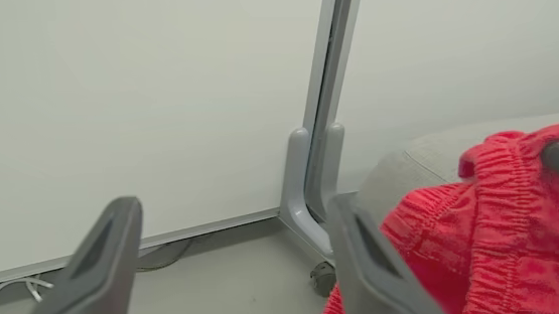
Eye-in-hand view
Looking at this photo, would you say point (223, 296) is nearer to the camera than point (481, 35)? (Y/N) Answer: Y
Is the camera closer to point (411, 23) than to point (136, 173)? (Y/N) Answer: N
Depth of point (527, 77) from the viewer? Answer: 111.0 cm
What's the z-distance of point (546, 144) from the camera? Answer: 17.9 cm
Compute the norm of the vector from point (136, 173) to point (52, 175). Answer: 12.1 cm
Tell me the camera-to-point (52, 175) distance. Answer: 66.8 cm
